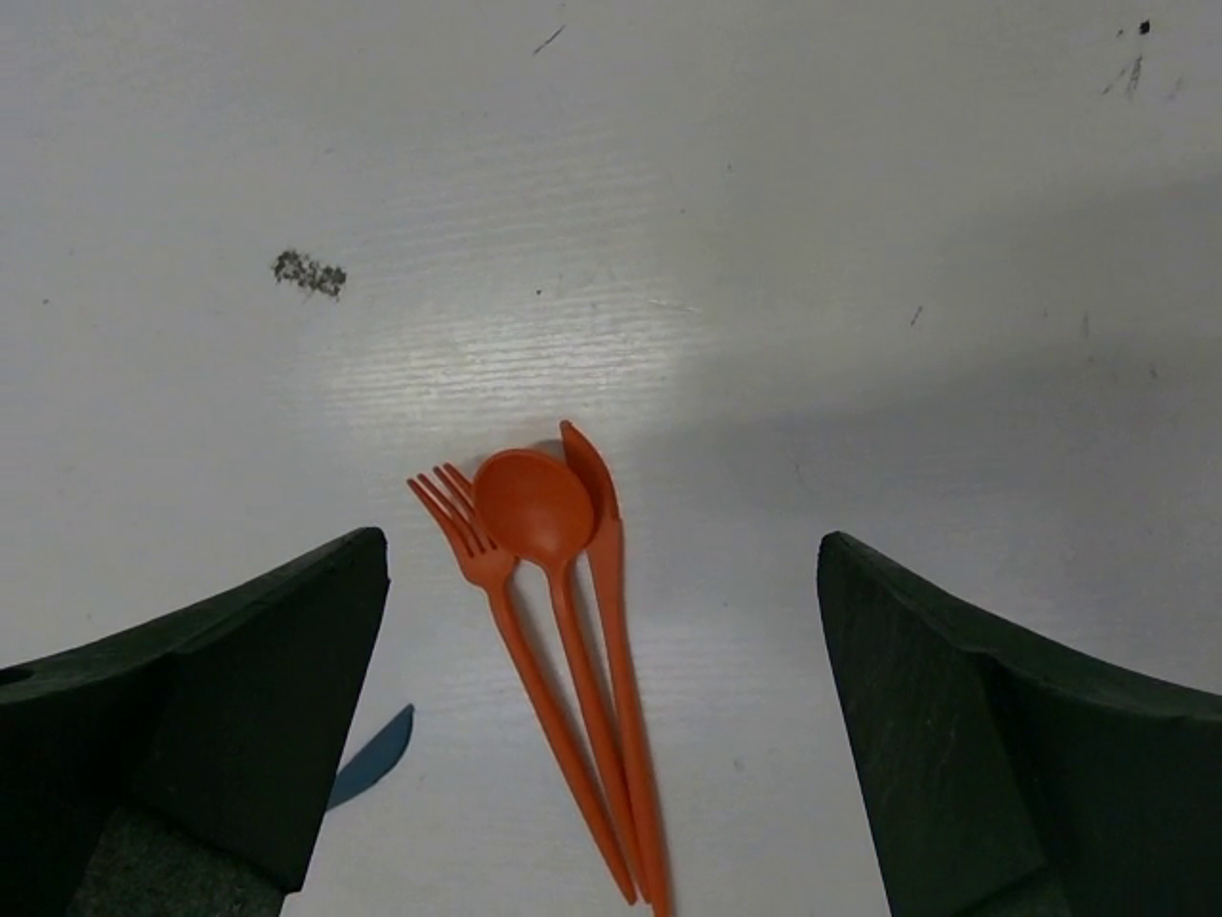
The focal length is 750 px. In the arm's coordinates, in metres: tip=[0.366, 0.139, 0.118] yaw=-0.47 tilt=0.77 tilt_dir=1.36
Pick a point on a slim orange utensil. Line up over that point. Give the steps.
Slim orange utensil: pixel (485, 562)
Spot straight below the gripper: (688, 472)
Offset right in the picture ≈ -0.071 m
Offset up in the picture ≈ -0.035 m
Picture right, in the arm's axes = (cos(yaw), sin(yaw)) = (cos(-0.47), sin(-0.47)) = (0.892, -0.453)
Picture up, in the arm's axes = (-sin(yaw), cos(yaw)) = (0.453, 0.892)
Move = offset right × picture right + offset up × picture up = -0.071 × (0.892, -0.453) + (-0.035) × (0.453, 0.892) = (-0.079, 0.001) m
New position = tip + move = (0.366, 0.139) + (-0.079, 0.001) = (0.287, 0.140) m
Length of the move = √((-0.079)² + 0.001²) = 0.079 m
Lined up to begin with (within 0.02 m)? 0.079 ≥ 0.02, so no
